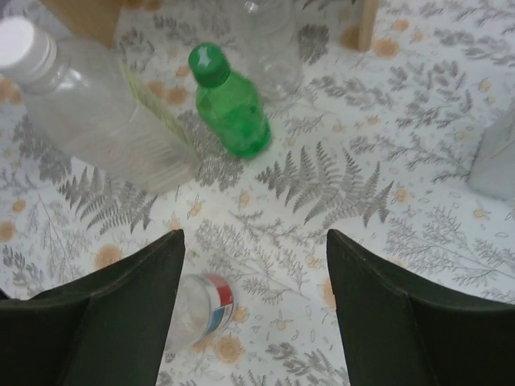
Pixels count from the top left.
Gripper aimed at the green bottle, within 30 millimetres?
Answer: No
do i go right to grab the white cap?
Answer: No
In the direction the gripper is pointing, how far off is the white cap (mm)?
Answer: 117
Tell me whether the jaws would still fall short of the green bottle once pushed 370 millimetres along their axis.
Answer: No
